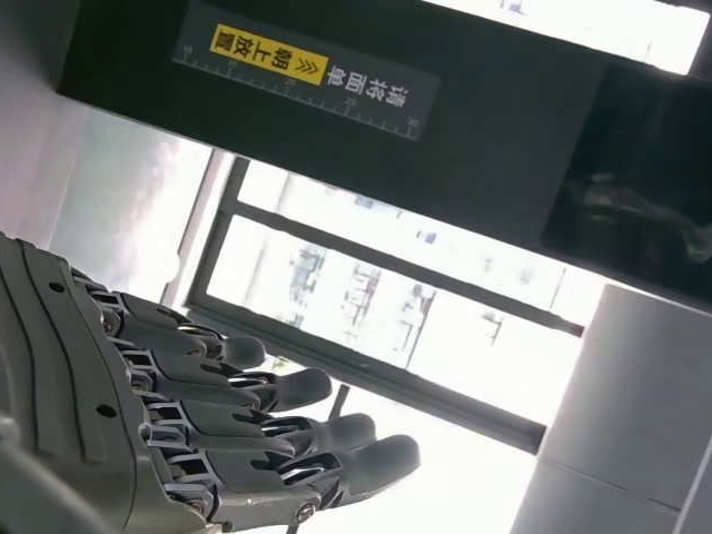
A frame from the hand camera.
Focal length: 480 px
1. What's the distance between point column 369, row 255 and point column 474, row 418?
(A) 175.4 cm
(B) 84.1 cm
B
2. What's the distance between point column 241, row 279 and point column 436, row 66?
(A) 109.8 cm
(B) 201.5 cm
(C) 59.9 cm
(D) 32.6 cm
B
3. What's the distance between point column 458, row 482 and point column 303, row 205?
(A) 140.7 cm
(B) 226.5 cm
A
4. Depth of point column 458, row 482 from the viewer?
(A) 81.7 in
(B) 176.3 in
A
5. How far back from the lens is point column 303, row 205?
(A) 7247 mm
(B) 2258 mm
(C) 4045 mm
B
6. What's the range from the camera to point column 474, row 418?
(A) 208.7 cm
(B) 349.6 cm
A
